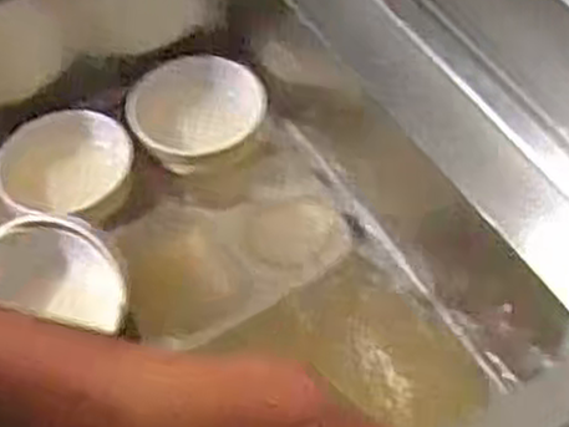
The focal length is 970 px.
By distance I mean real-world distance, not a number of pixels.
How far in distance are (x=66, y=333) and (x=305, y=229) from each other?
1.406ft

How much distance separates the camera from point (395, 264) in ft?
2.486

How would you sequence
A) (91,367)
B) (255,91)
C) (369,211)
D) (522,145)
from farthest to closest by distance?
(255,91) > (369,211) > (522,145) > (91,367)

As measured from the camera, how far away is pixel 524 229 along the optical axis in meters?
0.650

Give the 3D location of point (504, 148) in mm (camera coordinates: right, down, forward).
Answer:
(150, -44, 656)

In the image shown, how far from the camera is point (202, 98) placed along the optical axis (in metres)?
0.875

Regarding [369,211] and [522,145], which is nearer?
[522,145]

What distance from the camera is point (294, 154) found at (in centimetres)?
83.3

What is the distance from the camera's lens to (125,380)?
35.7 centimetres

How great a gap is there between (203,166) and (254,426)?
1.558 ft

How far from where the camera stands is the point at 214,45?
864 mm

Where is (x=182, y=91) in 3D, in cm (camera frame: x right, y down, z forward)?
(-9.2, -10.9, 87.5)

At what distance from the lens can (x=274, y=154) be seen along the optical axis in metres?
0.832

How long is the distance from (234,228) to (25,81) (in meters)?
0.241

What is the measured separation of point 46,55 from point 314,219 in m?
0.291

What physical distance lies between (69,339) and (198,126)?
20.95 inches

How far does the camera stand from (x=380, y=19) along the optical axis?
2.376 ft

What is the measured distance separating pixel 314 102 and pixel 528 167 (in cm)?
25.6

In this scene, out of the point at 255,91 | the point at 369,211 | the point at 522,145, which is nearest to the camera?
the point at 522,145

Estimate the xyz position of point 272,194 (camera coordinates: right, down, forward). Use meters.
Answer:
(-0.010, -0.015, 0.806)

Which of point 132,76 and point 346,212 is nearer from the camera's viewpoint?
point 346,212

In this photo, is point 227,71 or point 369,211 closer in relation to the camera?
point 369,211

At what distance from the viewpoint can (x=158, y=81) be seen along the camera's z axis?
0.872 meters
